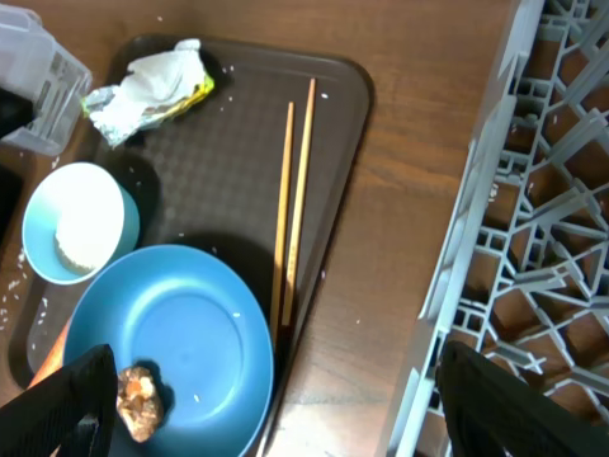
Input: which way does the black tray located at (197, 169) need to move to get to the light-blue cup located at (80, 184)? left or right?
Output: left
Input: i'm wondering: would 100 mm forward leave the fingertips short of the large blue dish located at (168, 306)?
Output: yes
Input: Which way should the gripper move sideways to line up with the large blue dish located at (168, 306), left or right?
Output: left
Input: In the camera image, is the large blue dish located at (168, 306) up or down from the light-blue cup located at (80, 184)?
Output: down
Input: When the large blue dish located at (168, 306) is moved to the black tray located at (197, 169), is the motion up or down in the image?
Output: up
Input: Does the gripper overshoot the black tray located at (197, 169) with its fingertips when it advances 200 mm in its pointing direction?
Output: no
